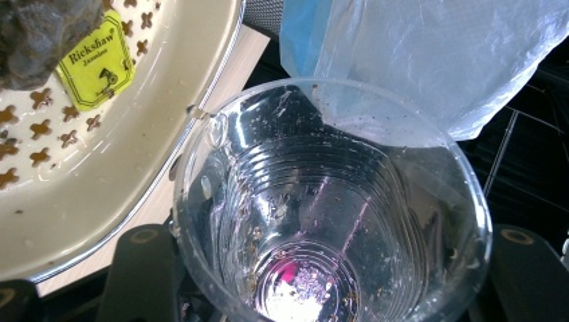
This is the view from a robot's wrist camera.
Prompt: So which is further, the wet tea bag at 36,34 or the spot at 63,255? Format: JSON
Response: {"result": "spot at 63,255"}

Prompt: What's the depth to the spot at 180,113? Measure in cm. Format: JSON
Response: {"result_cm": 13.3}

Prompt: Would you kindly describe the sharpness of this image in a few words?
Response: Slightly soft and grainy

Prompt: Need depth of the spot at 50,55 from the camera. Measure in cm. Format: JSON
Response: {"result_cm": 7.3}

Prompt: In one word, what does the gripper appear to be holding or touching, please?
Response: Cup

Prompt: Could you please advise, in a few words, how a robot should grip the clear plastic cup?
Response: Gently, to avoid crushing it

